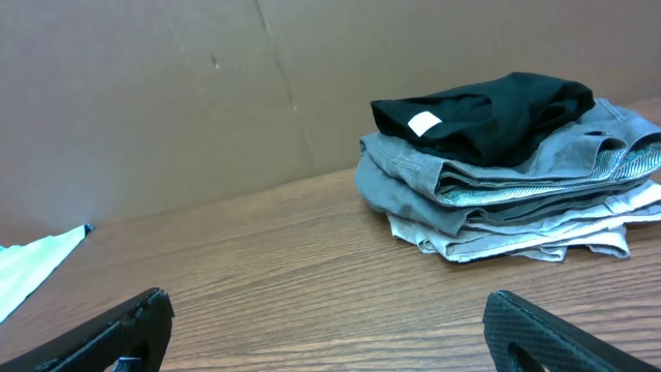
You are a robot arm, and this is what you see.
Tell me the sideways distance I'd have to cover to line up with the small black cloth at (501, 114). Round it.
Answer: right 18 cm
Compute the distance along the gripper's forward axis from the finger tips to the small black cloth. Round it.
Answer: 27 cm
From the wrist camera view, how far is the gray garment at (602, 151) from the fingertips? Round it.
Answer: 32 cm
